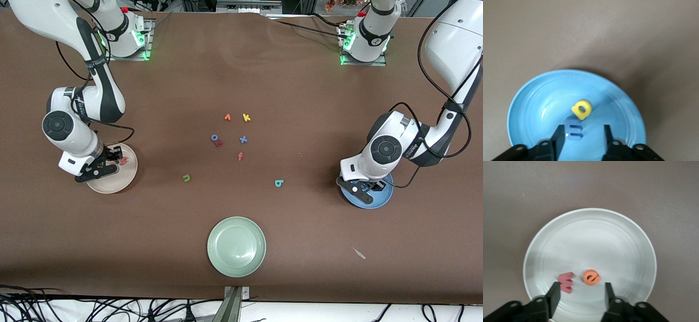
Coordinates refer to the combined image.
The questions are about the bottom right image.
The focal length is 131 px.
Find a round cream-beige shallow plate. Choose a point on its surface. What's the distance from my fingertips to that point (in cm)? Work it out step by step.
Where the fingertips would meet: pixel (583, 289), depth ≈ 16.4 cm
Round cream-beige shallow plate: pixel (618, 228), depth ≈ 19.4 cm
Forward = object depth - fingertip depth = 19.4 - 16.4 = 3.0 cm
Right of the fingertips ≈ 5.0 cm
Down from the fingertips ≈ -8.0 cm
Straight-line distance = sqrt(forward^2 + right^2 + down^2) = sqrt(3.0^2 + 5.0^2 + (-8.0)^2) = 9.9 cm
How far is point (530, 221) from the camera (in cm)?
19.6
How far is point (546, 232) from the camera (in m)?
0.18
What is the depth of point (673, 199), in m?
0.20
